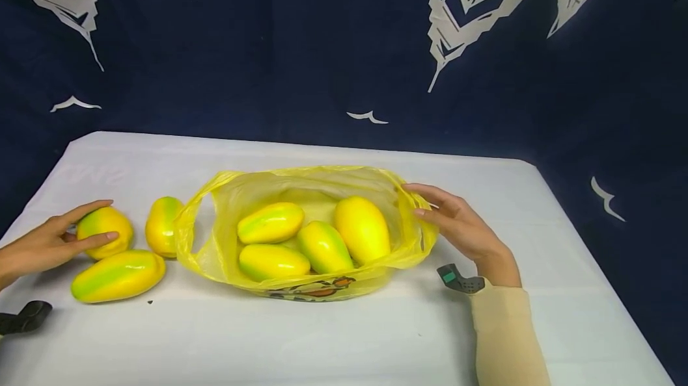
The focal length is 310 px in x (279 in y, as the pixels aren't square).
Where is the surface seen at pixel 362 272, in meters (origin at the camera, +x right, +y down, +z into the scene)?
(0.024, 0.120, 0.434)

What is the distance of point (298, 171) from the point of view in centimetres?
45.1

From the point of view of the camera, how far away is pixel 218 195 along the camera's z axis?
1.341 feet

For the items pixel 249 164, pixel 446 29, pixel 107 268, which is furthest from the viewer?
pixel 249 164

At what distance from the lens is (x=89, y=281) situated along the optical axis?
0.390 metres

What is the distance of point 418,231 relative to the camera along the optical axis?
46.3 centimetres

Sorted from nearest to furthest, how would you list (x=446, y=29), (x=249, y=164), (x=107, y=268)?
(x=107, y=268)
(x=446, y=29)
(x=249, y=164)

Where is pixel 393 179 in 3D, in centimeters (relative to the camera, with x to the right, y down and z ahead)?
(7.4, -2.2, 47.5)

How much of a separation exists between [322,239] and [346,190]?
0.463 feet

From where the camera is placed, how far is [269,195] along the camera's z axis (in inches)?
21.82

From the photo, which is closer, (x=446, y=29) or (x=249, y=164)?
(x=446, y=29)

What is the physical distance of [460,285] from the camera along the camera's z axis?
43.4cm

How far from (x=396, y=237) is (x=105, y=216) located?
44.6cm

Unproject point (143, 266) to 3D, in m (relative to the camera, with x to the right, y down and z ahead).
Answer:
(-0.271, 0.111, 0.404)

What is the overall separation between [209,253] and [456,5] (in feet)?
1.682

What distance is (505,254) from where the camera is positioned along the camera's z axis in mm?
426

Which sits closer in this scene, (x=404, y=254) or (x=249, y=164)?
(x=404, y=254)

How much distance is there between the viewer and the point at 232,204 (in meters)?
0.465

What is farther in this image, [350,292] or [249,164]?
[249,164]

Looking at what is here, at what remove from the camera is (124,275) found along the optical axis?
39.8 cm

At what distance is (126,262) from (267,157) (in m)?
0.342

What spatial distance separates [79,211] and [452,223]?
0.522 metres

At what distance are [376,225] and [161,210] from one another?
1.095ft
